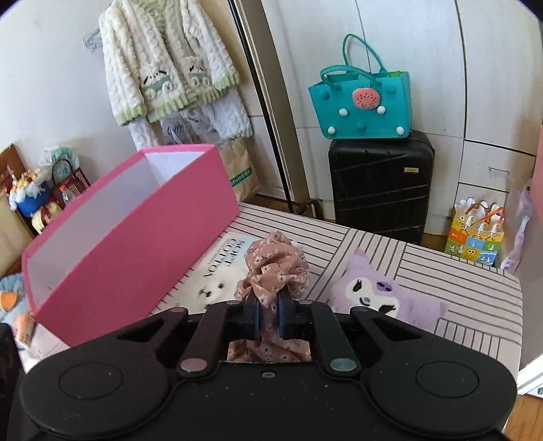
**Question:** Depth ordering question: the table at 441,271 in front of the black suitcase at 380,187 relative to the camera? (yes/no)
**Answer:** yes

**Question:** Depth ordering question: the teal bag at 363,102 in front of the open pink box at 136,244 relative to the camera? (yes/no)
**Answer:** no

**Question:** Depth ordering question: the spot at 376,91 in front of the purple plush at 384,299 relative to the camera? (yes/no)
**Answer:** no

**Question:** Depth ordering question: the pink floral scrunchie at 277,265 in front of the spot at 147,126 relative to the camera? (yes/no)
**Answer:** yes

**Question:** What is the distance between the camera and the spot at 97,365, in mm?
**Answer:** Depth: 48 millimetres.

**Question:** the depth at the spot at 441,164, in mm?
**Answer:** Somewhere near 785 millimetres.

